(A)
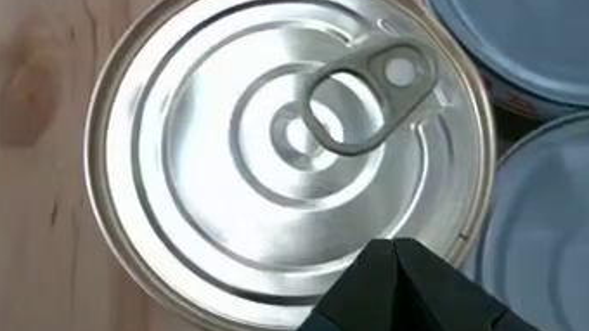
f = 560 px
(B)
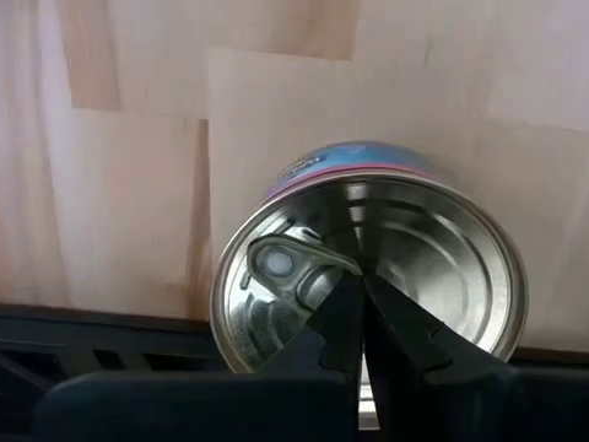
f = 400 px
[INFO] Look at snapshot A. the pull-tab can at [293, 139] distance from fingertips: 0.033 m
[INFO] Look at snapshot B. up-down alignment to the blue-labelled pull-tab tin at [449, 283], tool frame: up 0.005 m
